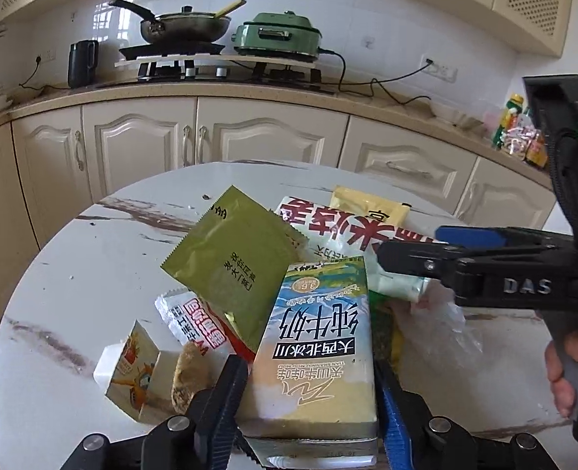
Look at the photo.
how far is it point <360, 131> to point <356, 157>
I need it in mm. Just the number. 69
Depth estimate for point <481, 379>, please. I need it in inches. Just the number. 10.3
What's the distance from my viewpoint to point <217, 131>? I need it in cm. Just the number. 74.4
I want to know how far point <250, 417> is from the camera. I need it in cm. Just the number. 8.2
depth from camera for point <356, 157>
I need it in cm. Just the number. 76.9
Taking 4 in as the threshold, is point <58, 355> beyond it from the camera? yep
